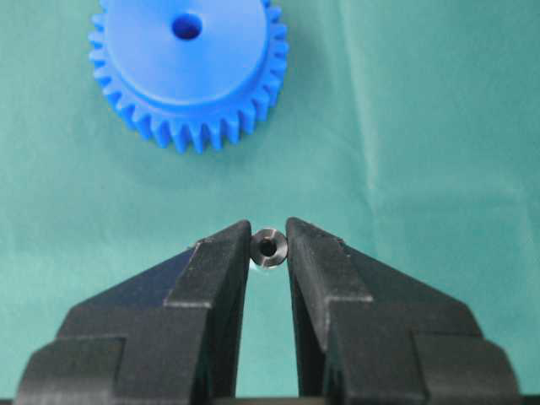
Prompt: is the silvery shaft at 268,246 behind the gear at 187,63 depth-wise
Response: no

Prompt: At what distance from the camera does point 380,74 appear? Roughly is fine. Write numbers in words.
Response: eleven inches

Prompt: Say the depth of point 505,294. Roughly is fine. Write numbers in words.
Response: ten inches

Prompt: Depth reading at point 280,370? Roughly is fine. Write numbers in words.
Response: ten inches

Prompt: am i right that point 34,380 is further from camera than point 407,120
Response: no

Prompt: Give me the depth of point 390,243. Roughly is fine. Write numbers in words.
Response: ten inches

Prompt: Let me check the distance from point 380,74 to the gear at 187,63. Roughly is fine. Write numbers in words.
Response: four inches

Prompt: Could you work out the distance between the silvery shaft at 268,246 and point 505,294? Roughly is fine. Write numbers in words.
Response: six inches

